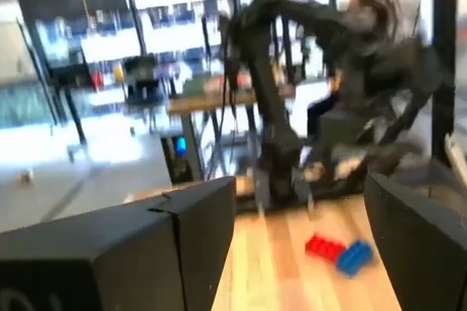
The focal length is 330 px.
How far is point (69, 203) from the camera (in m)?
2.67
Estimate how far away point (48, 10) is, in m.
4.10
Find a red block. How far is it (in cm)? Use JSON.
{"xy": [323, 248], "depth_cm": 55.8}
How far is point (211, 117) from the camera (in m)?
3.15
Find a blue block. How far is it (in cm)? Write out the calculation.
Location: (357, 255)
Endpoints: (339, 271), (369, 245)
Size in pixels = √((369 - 339)² + (271 - 245)²) = 40 px
Real size ≈ 6.7 cm
Distance = focal length × real size / size in pixels = 330 × 6.7 / 40 = 55.3 cm
